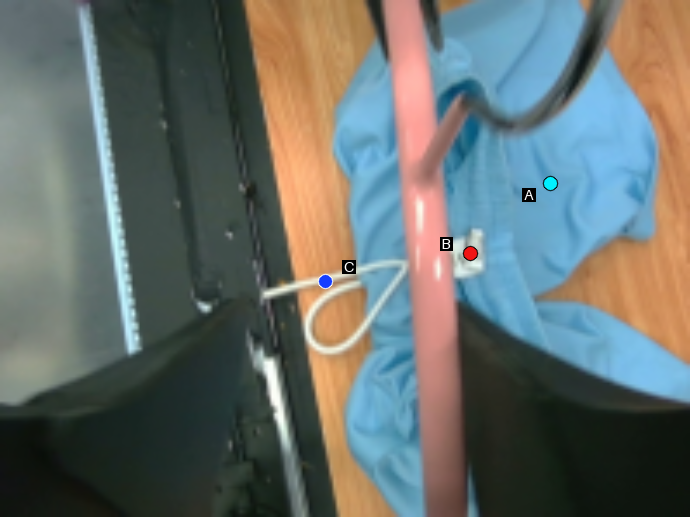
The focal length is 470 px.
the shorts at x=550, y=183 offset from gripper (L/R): 18.7 centimeters right
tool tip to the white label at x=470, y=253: 23.7 centimeters
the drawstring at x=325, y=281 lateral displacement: 1.7 centimeters left
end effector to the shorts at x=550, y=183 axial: 23.8 centimeters
